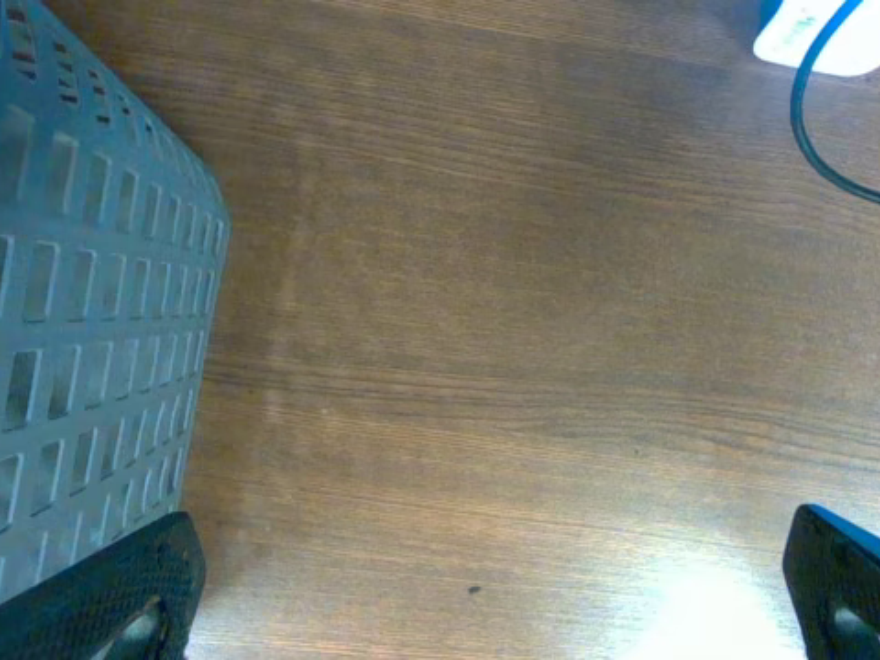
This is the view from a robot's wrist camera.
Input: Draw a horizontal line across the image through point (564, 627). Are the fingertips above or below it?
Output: above
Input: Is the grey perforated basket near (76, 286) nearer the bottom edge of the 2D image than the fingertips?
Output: no
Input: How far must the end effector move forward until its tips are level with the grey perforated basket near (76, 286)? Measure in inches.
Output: 5.3
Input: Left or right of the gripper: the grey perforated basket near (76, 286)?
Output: left
